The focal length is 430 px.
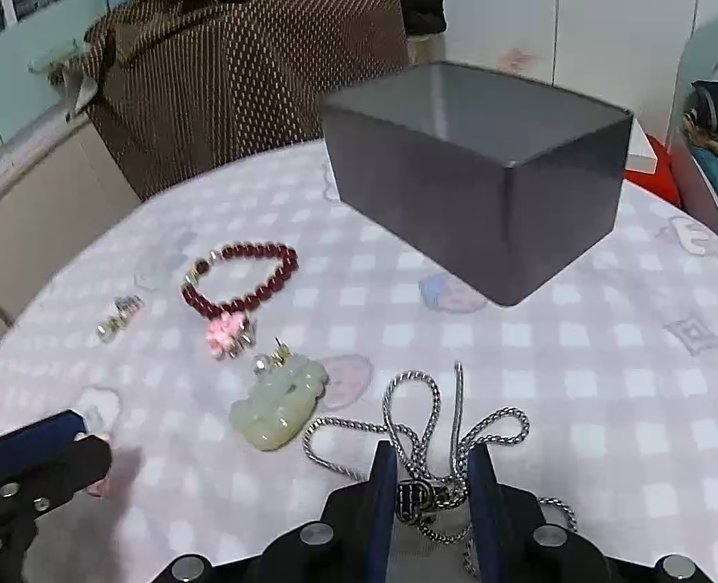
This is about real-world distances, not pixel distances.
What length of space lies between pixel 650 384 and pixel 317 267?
0.548 ft

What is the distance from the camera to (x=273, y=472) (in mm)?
144

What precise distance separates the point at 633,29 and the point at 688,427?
1.247 meters

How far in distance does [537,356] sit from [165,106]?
0.780 meters

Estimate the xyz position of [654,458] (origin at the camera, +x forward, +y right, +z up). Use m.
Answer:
(0.111, 0.099, -0.055)

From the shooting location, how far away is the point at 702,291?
6.13 inches

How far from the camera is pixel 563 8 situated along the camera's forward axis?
2.952 feet

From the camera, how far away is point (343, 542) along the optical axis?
0.227ft

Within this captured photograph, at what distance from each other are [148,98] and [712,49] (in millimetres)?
1376

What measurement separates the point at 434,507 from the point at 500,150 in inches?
4.93

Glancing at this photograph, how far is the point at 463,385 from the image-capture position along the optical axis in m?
0.153

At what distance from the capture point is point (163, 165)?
805 millimetres

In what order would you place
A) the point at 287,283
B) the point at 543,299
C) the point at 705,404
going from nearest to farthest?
the point at 705,404 < the point at 543,299 < the point at 287,283

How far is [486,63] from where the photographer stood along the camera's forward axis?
43.80 inches

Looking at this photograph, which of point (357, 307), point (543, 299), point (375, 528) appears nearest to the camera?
point (375, 528)

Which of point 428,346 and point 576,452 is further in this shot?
point 428,346

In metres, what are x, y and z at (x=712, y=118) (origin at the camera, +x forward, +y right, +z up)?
(0.686, 0.796, 0.455)

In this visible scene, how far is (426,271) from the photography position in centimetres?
20.3

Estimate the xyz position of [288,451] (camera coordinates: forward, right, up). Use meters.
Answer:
(0.149, -0.028, -0.058)

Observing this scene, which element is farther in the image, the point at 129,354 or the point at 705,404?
the point at 129,354

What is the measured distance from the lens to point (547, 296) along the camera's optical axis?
0.175m

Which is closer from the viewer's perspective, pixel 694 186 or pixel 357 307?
pixel 357 307

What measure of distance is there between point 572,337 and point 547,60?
3.964ft
